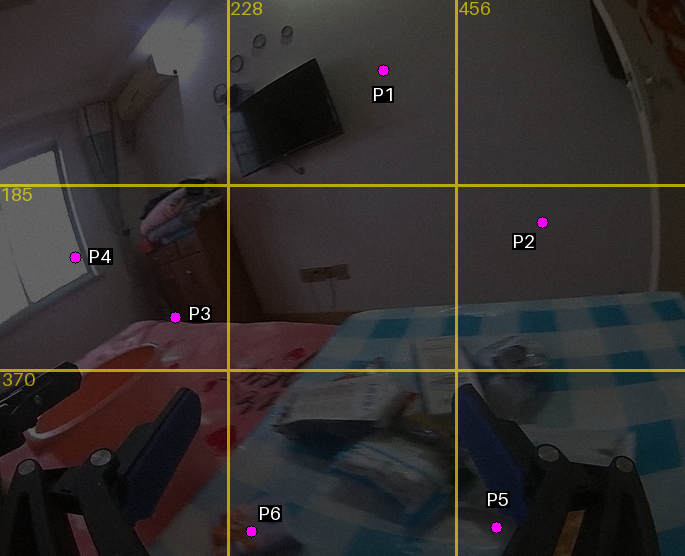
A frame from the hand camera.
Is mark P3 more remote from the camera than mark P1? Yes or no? yes
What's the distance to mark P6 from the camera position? 17.7cm
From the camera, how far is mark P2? 114.9cm
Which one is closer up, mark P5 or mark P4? mark P5
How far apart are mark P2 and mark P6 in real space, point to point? 142.6cm
